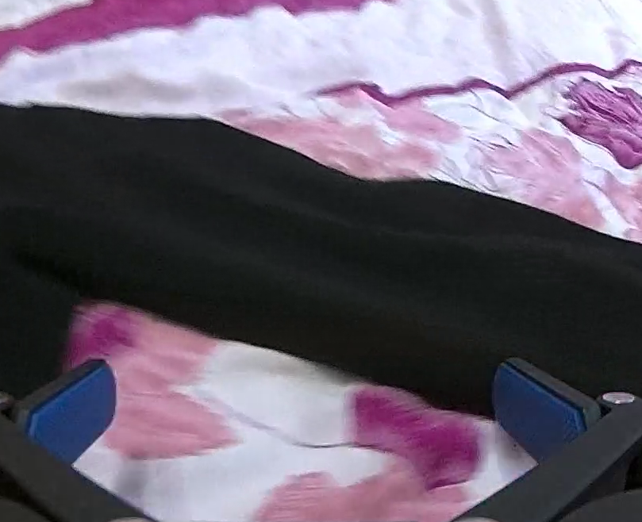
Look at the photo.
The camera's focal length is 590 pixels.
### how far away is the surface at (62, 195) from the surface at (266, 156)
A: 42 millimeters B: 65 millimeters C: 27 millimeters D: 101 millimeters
D

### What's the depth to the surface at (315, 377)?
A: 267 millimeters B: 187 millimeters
B

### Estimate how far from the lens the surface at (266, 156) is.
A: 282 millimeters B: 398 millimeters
A

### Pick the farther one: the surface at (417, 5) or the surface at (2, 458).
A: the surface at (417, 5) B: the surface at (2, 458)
A

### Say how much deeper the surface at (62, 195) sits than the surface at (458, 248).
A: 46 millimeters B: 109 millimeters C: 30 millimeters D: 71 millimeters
A

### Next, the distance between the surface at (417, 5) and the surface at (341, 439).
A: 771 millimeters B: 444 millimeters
B

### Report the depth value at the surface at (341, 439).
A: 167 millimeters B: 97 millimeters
A

